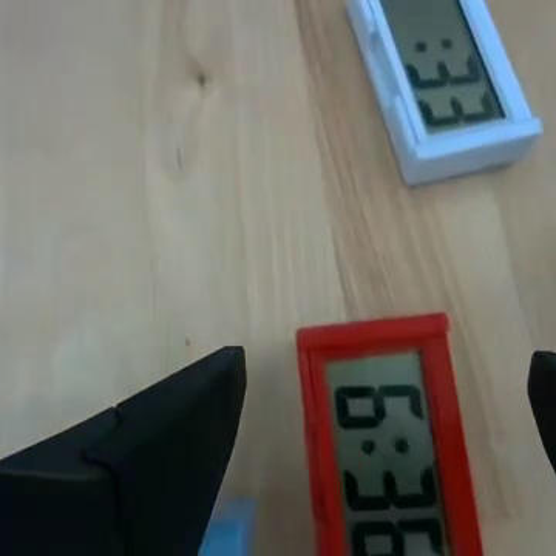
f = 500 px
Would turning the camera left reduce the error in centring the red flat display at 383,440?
no
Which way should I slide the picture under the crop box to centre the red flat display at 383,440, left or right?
left
